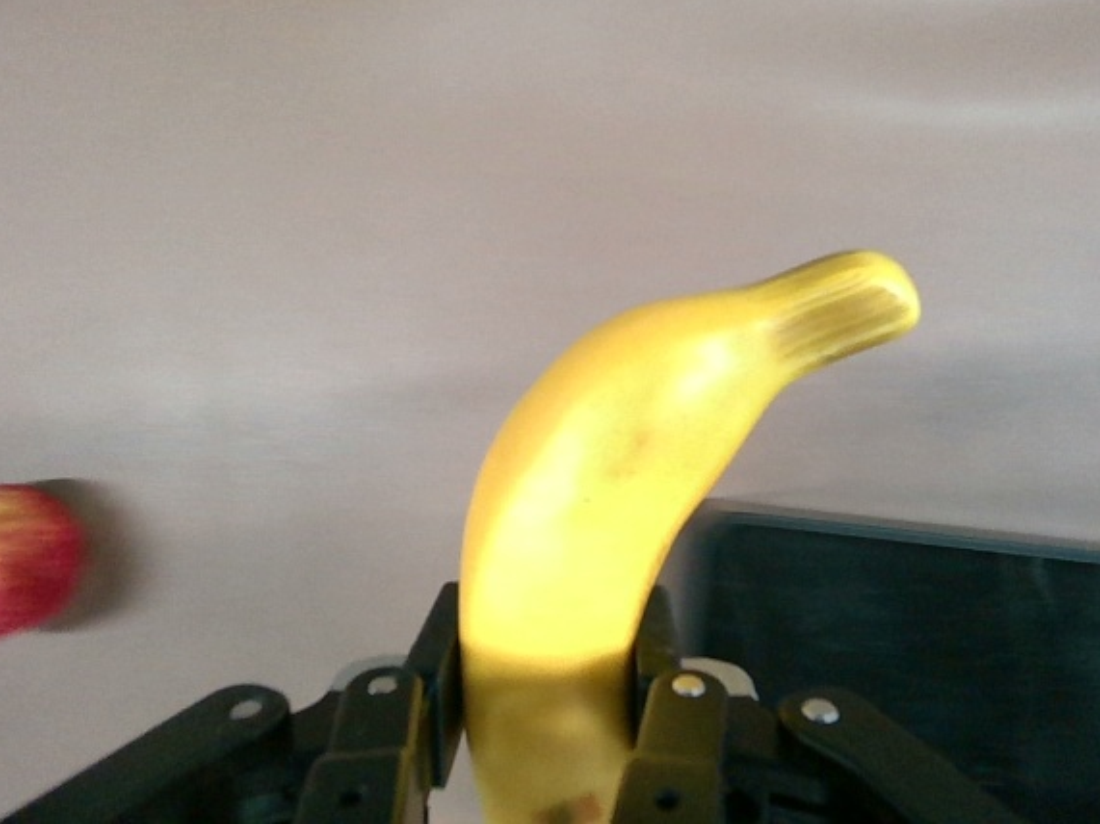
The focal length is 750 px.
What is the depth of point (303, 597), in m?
0.347
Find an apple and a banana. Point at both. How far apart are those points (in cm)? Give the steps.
Apple: at (29, 540), depth ≈ 31.2 cm
Banana: at (607, 453), depth ≈ 13.6 cm
Difference across the image ≈ 24.9 cm
Depth difference = 31.2 - 13.6 = 17.6 cm
Total distance = √(difference across the image² + depth difference²) = √(24.9² + 17.6²) = 30.5 cm
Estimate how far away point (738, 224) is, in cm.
35.0
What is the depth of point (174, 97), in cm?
35.5
